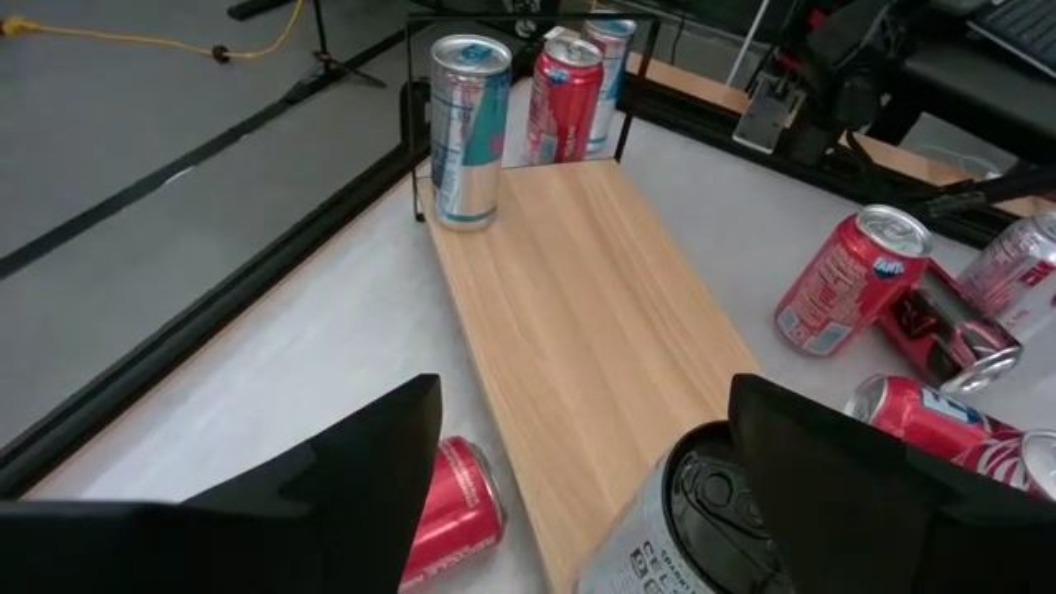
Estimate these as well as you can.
How wide does the hand have to open to take the tall blue can near [471, 122] in cm? Just the number.
5.0
Which of the shelf near [594, 314] and the silver can near [710, 520] is at the greater distance from the camera?
shelf
The thin black rail near [414, 150] vs the red can near [449, 502], which is nearer the lens?
red can
Estimate how far from the lens the tall blue can near [471, 122] is. Use cm. Just the number.
35.4
Longest side of the tall blue can near [471, 122] — how long in cm? Just the number.
13.6
